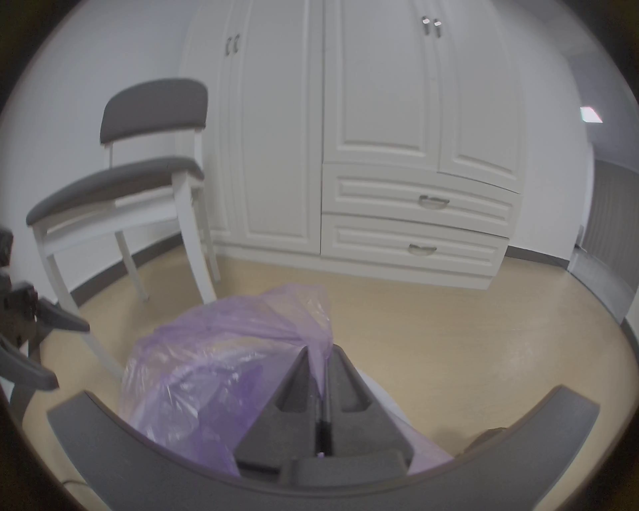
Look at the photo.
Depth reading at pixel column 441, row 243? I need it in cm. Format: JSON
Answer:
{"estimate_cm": 56.6}
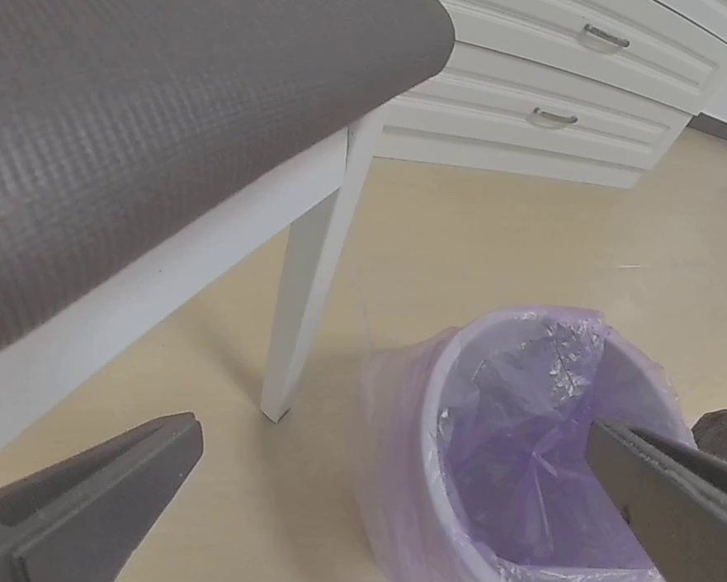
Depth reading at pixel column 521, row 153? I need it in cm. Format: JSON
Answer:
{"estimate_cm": 81.9}
